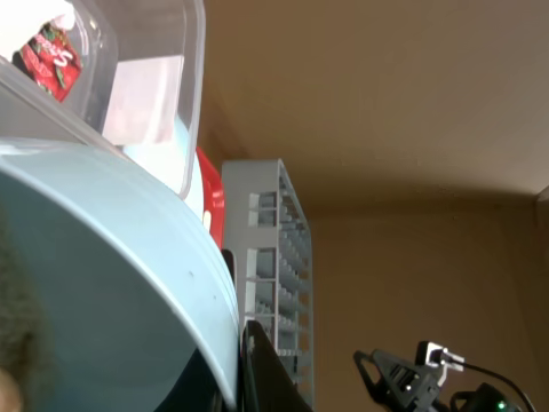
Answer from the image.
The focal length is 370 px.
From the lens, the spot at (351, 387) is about 109cm away.
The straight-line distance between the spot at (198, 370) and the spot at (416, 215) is 126cm.
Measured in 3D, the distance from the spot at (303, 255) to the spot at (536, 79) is 64cm.
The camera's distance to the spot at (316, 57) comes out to 59cm.
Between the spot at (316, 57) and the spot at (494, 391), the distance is 57cm.
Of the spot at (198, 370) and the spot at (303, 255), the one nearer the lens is the spot at (198, 370).
